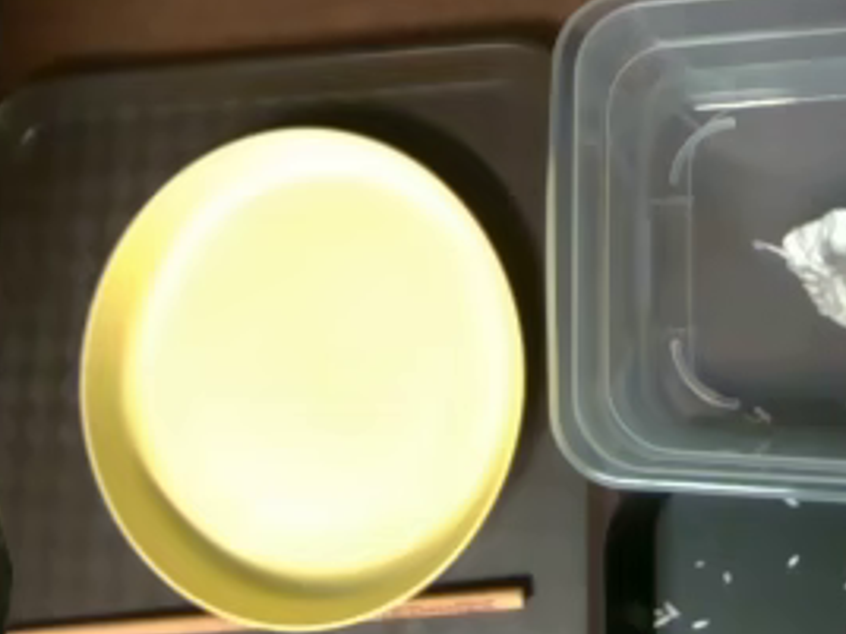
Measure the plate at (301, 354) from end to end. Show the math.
Actual span ≈ 18.6 cm
Endpoints: (301, 130), (301, 629)
Span in the image = 629 - 130 = 499 px
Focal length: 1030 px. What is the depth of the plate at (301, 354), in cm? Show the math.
Distance from the camera = focal length * actual span / span in the image = 1030 * 18.6 / 499 = 38.4 cm
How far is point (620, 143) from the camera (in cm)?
30.4
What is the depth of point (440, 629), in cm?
37.2
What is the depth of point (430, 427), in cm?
38.3
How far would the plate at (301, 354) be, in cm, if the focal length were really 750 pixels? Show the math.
Distance from the camera = focal length * actual span / span in the image = 750 * 18.6 / 499 = 28.0 cm
